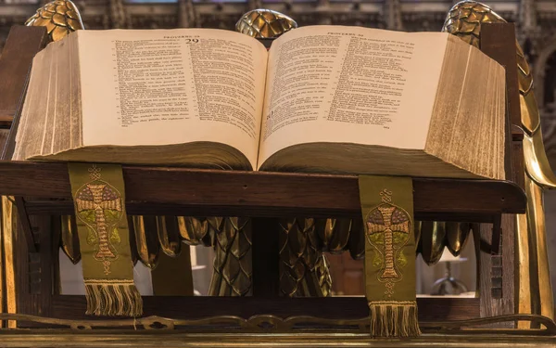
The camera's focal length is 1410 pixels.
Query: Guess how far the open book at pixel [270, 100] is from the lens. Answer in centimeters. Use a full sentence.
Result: In camera coordinates, the open book at pixel [270, 100] has a depth of 179.7 cm.
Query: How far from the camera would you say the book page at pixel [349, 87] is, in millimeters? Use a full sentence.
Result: The estimated depth of the book page at pixel [349, 87] from the camera is 1736 mm.
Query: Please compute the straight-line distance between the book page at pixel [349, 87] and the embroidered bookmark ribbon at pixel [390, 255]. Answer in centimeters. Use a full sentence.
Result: As the crow flies, the book page at pixel [349, 87] to the embroidered bookmark ribbon at pixel [390, 255] is 21.3 cm.
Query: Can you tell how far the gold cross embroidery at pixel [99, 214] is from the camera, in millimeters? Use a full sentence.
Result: The z-distance from the camera to the gold cross embroidery at pixel [99, 214] is 1688 mm.
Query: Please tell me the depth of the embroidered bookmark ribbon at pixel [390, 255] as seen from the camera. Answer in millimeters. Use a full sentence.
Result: The camera sees the embroidered bookmark ribbon at pixel [390, 255] at a depth of 1693 mm.
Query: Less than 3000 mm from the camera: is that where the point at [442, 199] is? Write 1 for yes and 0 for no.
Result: 1
